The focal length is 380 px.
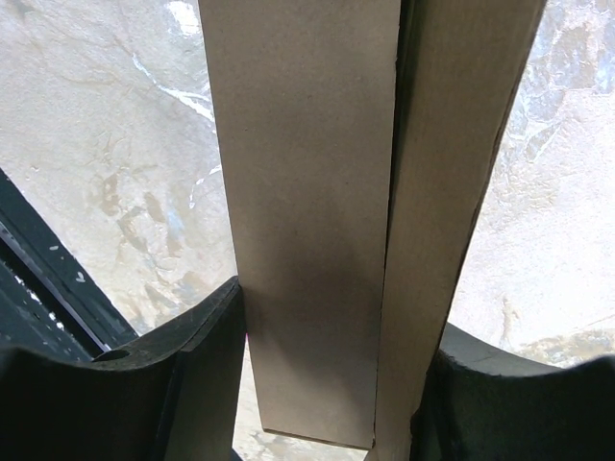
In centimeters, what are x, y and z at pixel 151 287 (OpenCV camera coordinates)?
(-10.6, 3.3, 24.3)

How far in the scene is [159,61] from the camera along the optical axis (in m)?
0.184

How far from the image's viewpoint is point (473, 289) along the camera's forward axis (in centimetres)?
23.6

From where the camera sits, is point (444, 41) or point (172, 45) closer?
point (444, 41)

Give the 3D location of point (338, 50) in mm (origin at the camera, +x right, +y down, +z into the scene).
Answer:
(6, -44, 88)

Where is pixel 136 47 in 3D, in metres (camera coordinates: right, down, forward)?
(-0.087, -0.092, 0.182)

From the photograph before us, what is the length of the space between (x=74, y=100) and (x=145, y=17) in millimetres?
58

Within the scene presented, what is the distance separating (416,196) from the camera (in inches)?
3.50

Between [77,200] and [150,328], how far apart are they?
0.097 meters

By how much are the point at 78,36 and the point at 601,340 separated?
0.356 metres

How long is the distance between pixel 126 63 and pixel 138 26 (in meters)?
0.019

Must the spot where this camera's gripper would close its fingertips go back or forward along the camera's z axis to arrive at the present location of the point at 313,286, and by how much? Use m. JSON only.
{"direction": "back", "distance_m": 0.026}

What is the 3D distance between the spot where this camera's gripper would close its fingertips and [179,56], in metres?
0.129

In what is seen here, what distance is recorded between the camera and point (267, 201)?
4.39 inches

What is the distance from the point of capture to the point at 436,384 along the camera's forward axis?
0.211 ft

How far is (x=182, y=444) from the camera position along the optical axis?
7.0 cm

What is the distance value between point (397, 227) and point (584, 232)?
0.579 feet

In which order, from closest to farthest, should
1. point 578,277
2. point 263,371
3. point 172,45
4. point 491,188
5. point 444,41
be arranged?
1. point 444,41
2. point 263,371
3. point 172,45
4. point 491,188
5. point 578,277

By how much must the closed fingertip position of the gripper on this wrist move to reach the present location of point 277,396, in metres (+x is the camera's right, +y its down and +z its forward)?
(-0.014, 0.047, 0.004)

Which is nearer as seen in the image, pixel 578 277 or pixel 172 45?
pixel 172 45

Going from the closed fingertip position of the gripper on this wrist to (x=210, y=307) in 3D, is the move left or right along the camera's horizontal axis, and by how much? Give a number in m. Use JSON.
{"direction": "left", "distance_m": 0.028}

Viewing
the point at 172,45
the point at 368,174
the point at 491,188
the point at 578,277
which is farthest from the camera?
the point at 578,277

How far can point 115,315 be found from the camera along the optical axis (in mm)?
259

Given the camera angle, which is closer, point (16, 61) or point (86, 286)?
point (16, 61)

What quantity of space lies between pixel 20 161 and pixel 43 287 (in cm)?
8.6

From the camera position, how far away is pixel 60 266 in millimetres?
243

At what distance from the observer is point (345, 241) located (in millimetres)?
113
